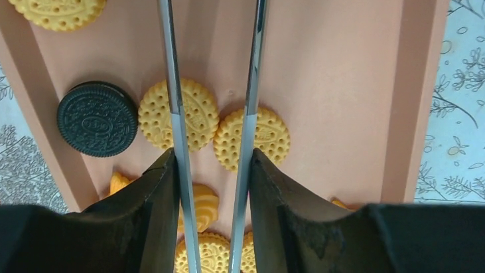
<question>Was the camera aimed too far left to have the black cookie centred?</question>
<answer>no</answer>
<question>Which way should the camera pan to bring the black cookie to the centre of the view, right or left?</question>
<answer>left</answer>
